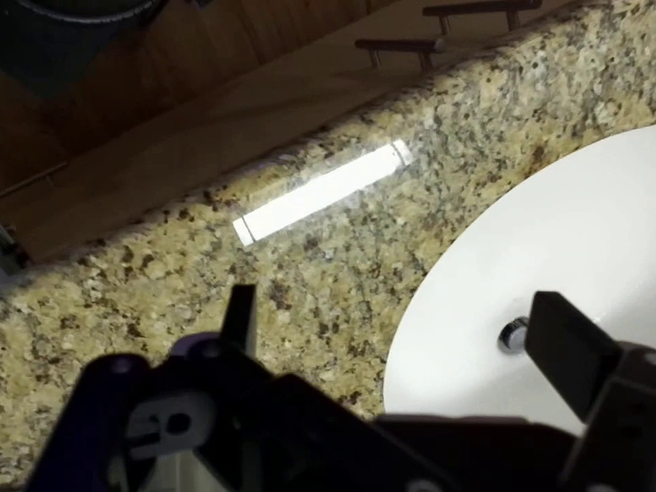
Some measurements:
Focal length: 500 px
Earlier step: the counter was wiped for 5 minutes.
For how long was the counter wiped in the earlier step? 5 minutes
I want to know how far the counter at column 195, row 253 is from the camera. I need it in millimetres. 331 millimeters.
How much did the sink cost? Can't tell from the photo.
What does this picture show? A dark gripper is held over a speckled stone counter with a white sink basin, and there are drawers with bar handles below the counter's edge.
